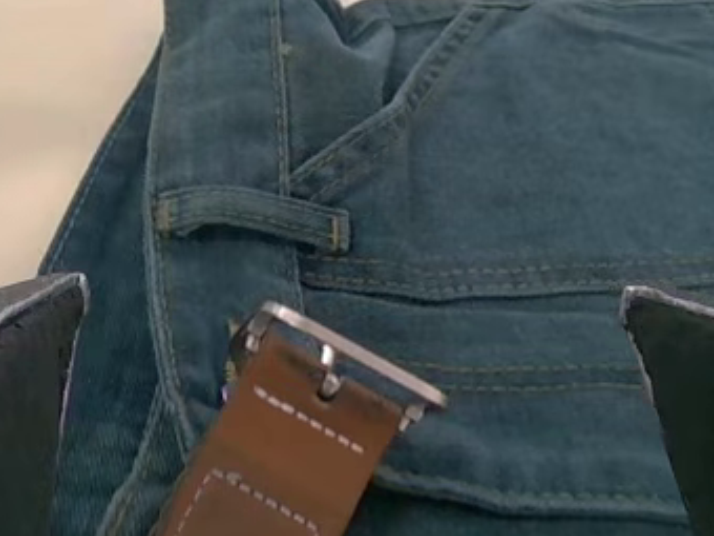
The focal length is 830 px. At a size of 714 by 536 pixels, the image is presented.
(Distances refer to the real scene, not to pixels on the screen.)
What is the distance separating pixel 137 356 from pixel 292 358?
62 millimetres

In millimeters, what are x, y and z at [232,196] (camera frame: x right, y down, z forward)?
(-34, -19, 220)

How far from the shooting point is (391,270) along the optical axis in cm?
22.6

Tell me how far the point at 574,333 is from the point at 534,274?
2.1cm

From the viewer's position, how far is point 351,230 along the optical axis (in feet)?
0.76

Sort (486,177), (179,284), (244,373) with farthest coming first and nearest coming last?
1. (486,177)
2. (179,284)
3. (244,373)

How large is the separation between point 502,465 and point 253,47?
14.3 centimetres

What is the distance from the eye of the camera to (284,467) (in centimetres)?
15.3

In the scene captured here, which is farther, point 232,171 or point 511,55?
point 511,55

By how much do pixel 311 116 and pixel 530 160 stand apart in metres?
0.07

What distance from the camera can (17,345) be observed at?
3.08 inches

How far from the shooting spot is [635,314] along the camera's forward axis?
0.11m

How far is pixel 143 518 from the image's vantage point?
167 millimetres

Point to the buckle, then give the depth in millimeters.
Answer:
(330, 356), 158 millimeters

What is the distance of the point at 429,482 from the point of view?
0.614 feet

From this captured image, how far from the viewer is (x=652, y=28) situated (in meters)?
0.33

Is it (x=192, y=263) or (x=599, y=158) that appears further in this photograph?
(x=599, y=158)

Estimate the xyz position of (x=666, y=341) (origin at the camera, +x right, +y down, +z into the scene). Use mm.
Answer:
(36, 8, 98)
